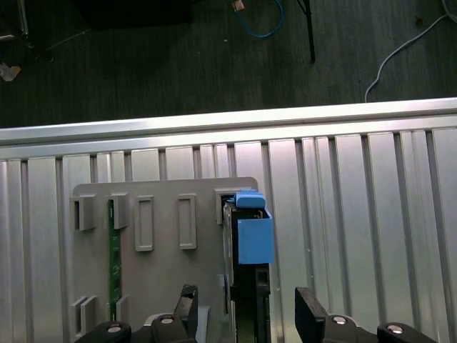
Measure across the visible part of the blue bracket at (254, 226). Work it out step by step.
True size: about 2.1 cm
Edges: (237, 228), (273, 225)
Apparent size = sqrt((273 - 237)^2 + (228 - 225)^2) = 36 px
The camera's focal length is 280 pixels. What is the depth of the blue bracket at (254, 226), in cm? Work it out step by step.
Depth = focal length * true size / apparent size = 280 * 2.1 / 36 = 16.3 cm
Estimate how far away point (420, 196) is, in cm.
33.2
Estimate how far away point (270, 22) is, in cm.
120.0
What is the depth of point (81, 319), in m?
0.284
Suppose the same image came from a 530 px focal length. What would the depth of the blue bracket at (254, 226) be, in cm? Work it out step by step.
Depth = focal length * true size / apparent size = 530 * 2.1 / 36 = 30.9 cm
